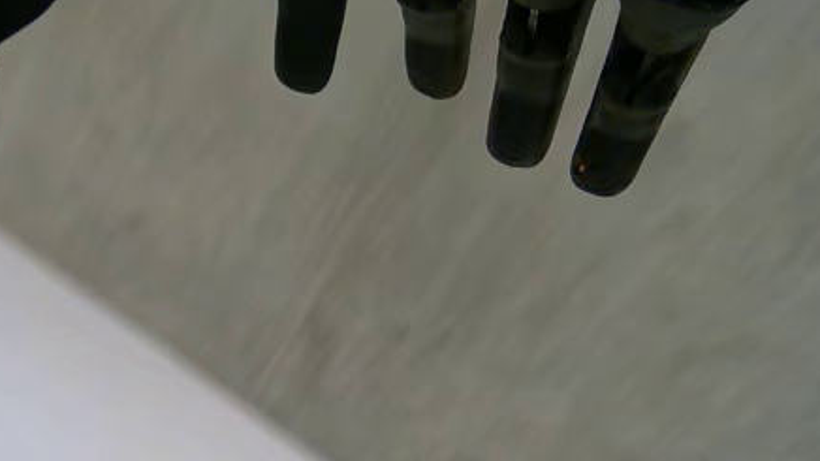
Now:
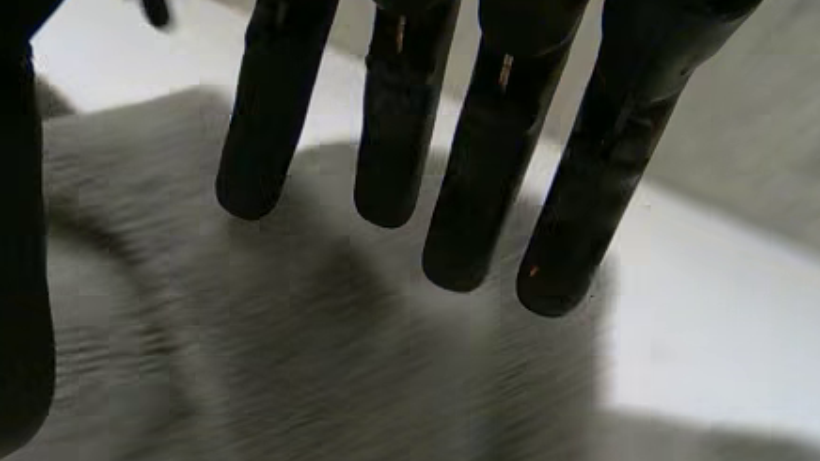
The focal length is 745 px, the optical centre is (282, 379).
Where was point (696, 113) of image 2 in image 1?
[364, 407]
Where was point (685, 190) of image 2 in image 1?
out of view
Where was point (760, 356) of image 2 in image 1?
out of view
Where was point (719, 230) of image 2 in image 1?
out of view
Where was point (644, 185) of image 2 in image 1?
out of view
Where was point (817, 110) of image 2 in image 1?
[454, 426]
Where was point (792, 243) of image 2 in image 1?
out of view
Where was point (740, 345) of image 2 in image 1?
out of view
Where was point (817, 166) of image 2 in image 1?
out of view
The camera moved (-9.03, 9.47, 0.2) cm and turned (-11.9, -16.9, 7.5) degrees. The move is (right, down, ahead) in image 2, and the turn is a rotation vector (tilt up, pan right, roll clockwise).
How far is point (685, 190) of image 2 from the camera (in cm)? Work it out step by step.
Same point in image 1: out of view, so can't triangulate
Depth ≈ 67.7 cm
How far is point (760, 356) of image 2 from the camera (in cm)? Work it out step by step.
Same point in image 1: out of view, so can't triangulate
Depth ≈ 51.3 cm
